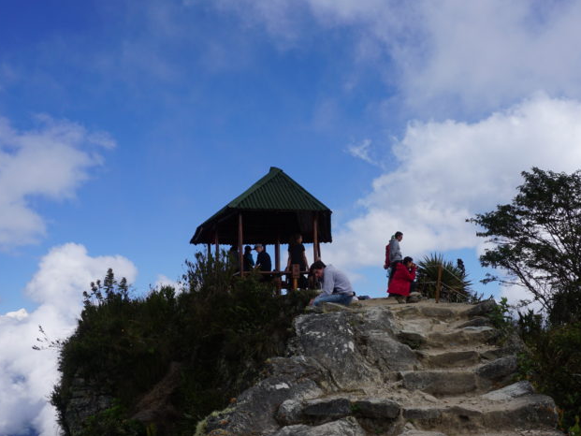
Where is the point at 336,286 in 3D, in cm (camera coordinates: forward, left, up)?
(965, -79, -119)

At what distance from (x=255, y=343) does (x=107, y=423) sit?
6.95 ft

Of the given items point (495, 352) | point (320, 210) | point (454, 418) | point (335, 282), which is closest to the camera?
point (454, 418)

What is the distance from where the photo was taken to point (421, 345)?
305 inches

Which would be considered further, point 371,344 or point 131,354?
point 131,354

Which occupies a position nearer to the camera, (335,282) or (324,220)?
(335,282)

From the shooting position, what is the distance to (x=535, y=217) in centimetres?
1880

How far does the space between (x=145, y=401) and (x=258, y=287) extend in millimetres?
2334

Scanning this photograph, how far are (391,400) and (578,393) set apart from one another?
220cm

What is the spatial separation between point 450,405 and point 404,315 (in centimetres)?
357

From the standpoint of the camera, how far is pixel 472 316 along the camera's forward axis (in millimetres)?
8729

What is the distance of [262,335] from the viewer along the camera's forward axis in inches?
313

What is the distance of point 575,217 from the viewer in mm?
18094

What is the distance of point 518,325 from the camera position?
810 centimetres

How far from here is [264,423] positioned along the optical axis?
19.4ft

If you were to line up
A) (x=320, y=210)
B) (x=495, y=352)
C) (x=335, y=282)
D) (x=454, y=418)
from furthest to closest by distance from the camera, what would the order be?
(x=320, y=210) > (x=335, y=282) > (x=495, y=352) > (x=454, y=418)

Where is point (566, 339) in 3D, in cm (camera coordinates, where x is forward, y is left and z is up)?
(668, -347, -153)

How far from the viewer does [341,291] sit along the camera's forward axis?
961 centimetres

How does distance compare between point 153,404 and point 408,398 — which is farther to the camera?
point 153,404

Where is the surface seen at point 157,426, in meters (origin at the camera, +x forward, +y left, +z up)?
(7.48, 1.73, -2.74)

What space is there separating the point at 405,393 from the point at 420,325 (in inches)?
95.6

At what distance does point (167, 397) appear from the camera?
8161mm

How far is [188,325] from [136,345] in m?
1.26
